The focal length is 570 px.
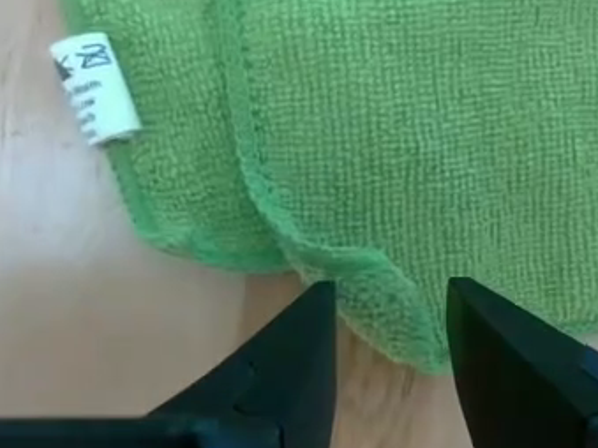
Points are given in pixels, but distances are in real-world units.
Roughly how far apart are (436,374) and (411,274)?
0.024 meters

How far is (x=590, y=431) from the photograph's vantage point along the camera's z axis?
0.055 metres

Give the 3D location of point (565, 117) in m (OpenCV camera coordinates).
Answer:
(0.061, -0.024, 0.126)

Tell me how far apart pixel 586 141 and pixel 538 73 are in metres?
0.019

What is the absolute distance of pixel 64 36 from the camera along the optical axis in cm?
11.9

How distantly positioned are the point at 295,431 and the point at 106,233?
72mm

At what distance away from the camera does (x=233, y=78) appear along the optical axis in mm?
118

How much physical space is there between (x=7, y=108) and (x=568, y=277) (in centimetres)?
12.6

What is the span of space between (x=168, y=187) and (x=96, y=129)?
0.058ft

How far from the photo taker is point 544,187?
12.6cm

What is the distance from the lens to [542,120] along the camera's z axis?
4.93 inches

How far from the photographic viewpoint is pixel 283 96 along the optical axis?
11.8 cm

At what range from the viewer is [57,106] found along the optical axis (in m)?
0.119

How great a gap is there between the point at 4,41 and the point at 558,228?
4.91 inches

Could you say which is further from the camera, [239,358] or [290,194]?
[290,194]

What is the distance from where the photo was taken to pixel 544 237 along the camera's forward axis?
127mm

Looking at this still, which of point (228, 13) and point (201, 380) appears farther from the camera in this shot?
point (228, 13)

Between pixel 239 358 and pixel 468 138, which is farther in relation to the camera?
pixel 468 138

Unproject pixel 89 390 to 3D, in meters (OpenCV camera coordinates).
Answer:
(-0.042, 0.034, 0.120)

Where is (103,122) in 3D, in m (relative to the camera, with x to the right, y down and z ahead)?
(-0.037, -0.020, 0.112)

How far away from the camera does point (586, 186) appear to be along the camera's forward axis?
0.127 metres
